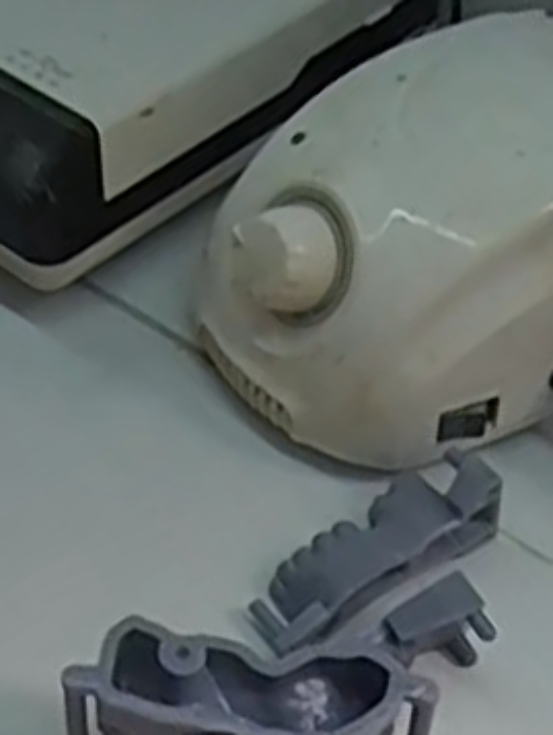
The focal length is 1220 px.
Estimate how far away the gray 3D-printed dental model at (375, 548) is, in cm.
31.3
